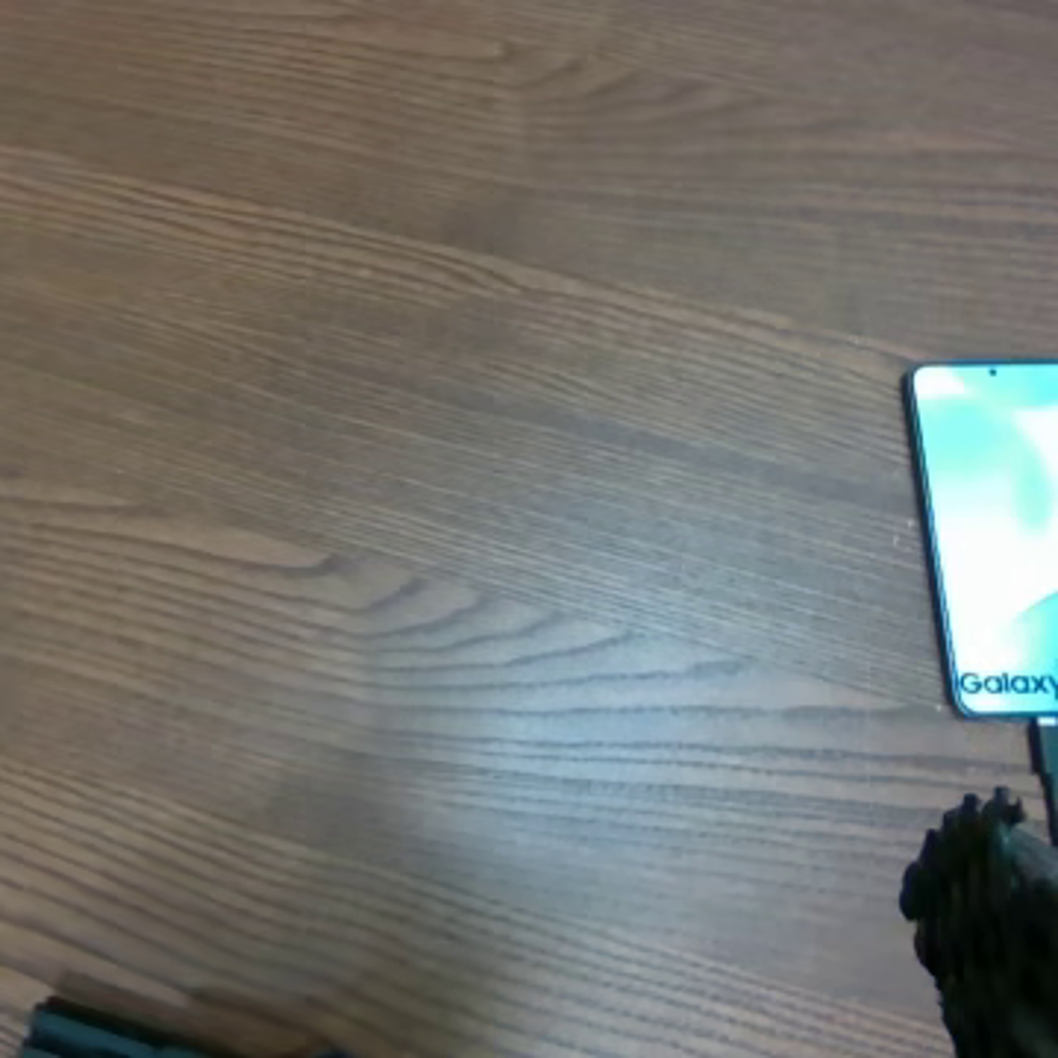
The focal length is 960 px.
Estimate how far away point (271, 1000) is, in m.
0.380
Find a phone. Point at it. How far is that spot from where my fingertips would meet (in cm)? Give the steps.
Where the fingertips would meet: at (393, 868), depth: about 9.5 cm
Phone: at (1030, 598), depth: about 40.2 cm
Ahead = object depth - fingertip depth = 40.2 - 9.5 = 30.7 cm
Right of the fingertips: about 26.7 cm
Down from the fingertips: about -0.5 cm
Total distance = sqrt(ahead^2 + right^2 + down^2) = sqrt(30.7^2 + 26.7^2 + (-0.5)^2) = 40.7 cm
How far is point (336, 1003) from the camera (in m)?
0.378
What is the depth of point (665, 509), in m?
0.424
